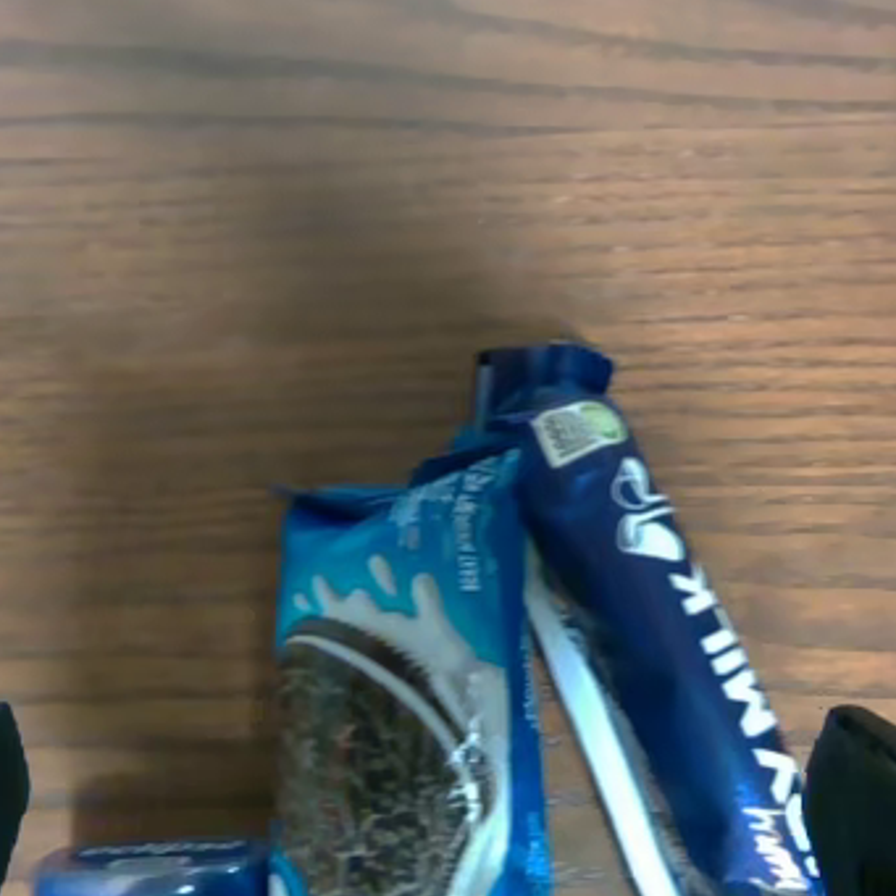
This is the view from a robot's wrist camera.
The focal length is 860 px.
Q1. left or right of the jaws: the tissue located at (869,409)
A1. I can't answer that: there isn't a tissue in the photo.

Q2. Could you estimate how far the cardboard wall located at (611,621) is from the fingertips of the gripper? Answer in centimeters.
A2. No cardboard wall in view, so I can't say.

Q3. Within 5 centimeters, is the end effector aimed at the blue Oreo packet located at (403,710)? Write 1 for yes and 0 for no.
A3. 1

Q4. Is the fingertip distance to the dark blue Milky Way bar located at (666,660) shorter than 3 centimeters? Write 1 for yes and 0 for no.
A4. 0

